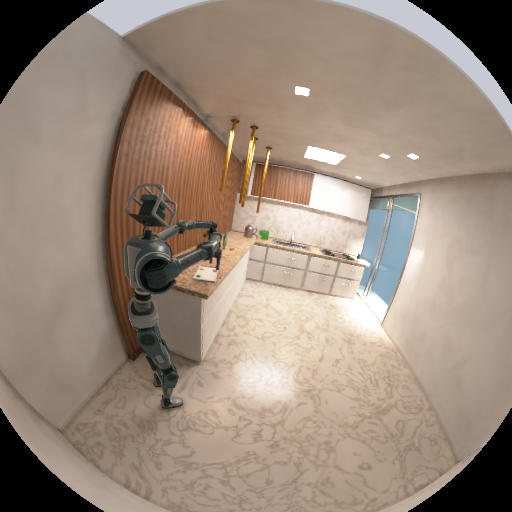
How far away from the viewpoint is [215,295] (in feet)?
5.733

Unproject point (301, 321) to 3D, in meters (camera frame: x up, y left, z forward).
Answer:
(-1.048, -0.728, 2.677)

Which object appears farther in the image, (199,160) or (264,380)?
(199,160)

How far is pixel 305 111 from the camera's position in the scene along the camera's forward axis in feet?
4.758

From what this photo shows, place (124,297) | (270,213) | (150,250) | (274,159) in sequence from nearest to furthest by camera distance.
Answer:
(150,250), (124,297), (274,159), (270,213)

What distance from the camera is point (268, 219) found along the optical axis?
4250 millimetres

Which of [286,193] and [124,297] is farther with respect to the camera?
[286,193]

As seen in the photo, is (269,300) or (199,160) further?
(269,300)

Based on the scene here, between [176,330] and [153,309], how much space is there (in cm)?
81.2

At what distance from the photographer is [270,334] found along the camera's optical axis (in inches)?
89.58

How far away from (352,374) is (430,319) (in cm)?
133.7

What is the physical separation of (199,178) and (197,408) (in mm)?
2574

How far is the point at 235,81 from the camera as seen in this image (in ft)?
3.520

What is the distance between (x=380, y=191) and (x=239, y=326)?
4.294 metres

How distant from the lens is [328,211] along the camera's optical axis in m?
3.890

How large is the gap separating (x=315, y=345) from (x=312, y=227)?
2.824 meters

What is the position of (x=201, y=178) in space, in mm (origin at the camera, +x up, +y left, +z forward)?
(1056, 743, 2211)

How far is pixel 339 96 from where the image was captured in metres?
1.012

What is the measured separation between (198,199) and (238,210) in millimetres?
2059

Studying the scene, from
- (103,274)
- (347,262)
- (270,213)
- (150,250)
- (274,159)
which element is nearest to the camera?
(150,250)

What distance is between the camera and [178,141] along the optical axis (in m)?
1.452

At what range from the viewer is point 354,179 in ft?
11.872

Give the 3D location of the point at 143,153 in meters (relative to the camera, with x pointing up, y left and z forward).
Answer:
(0.818, 0.898, 1.069)
